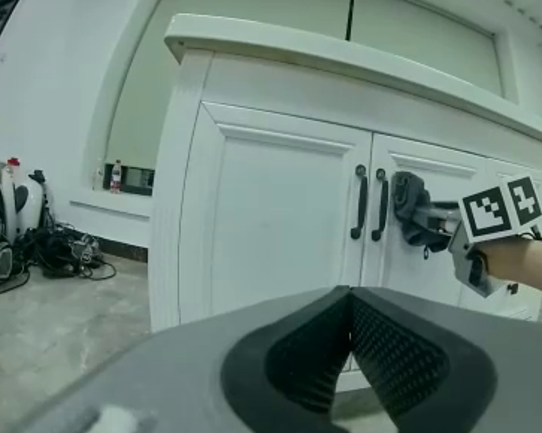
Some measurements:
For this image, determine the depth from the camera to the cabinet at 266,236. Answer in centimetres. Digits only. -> 35.2
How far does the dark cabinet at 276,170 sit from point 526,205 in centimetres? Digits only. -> can't see any dark cabinet
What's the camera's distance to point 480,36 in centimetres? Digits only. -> 117.9
